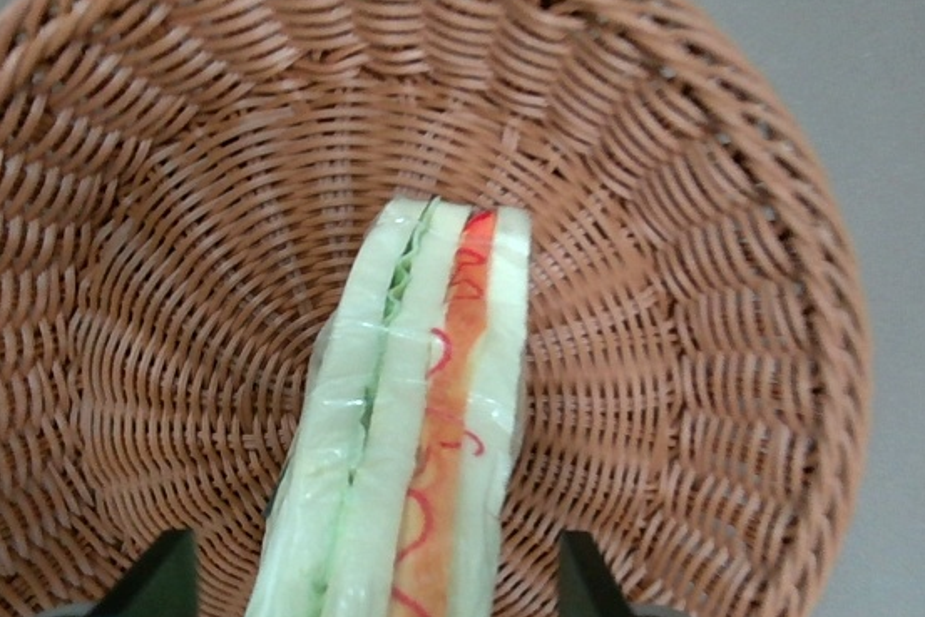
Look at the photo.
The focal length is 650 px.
the sandwich @ (402, 497) offset from gripper (L/R)	Right 6mm.
